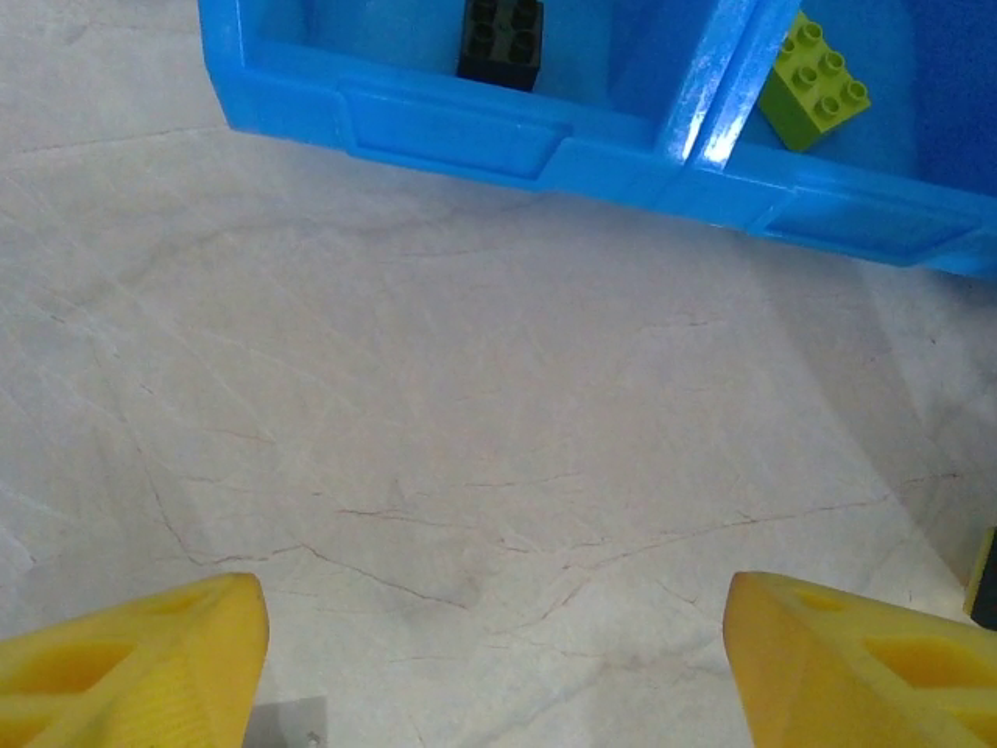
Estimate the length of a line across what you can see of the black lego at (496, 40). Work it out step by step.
True size: about 3.1 cm
Edge pixels: (462, 36), (541, 47)
Apparent size = sqrt((541 - 462)^2 + (47 - 36)^2) = 80 px
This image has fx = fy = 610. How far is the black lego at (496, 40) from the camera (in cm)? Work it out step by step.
Distance = focal length * true size / apparent size = 610 * 3.1 / 80 = 23.6 cm
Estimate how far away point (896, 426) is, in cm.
25.5
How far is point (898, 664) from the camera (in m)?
0.070
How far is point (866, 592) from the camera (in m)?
0.236
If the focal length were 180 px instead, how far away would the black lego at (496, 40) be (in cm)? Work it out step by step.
Distance = focal length * true size / apparent size = 180 * 3.1 / 80 = 7.0 cm
